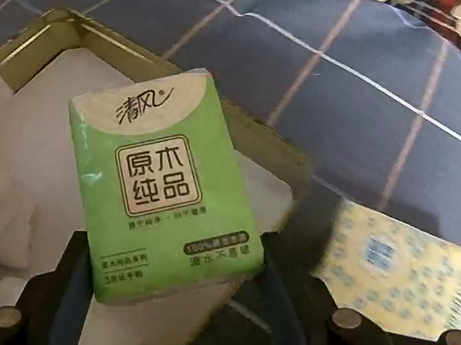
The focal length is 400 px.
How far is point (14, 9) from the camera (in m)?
0.328
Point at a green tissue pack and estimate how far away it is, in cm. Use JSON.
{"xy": [167, 206], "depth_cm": 10.9}
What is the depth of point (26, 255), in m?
0.200
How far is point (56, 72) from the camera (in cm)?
26.9
